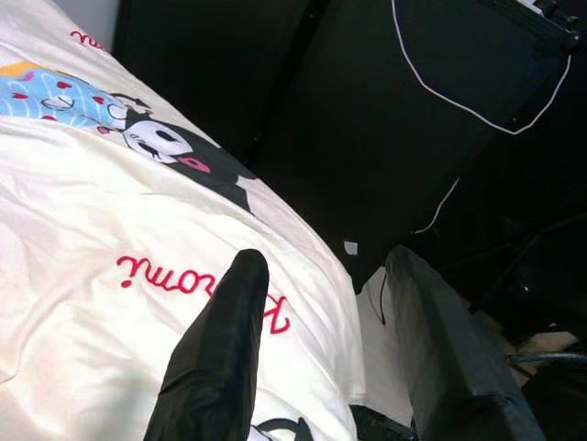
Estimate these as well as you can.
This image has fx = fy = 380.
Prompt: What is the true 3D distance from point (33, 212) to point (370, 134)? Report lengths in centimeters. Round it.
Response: ~72 cm

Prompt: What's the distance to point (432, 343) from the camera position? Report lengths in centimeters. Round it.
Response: ~7 cm

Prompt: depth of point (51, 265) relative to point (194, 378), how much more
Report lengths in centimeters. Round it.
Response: ~18 cm

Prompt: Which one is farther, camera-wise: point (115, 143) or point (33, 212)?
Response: point (115, 143)

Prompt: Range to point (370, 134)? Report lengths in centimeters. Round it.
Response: ~86 cm

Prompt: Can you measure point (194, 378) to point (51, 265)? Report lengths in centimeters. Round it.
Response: ~23 cm

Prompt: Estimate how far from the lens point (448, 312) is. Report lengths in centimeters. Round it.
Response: ~7 cm

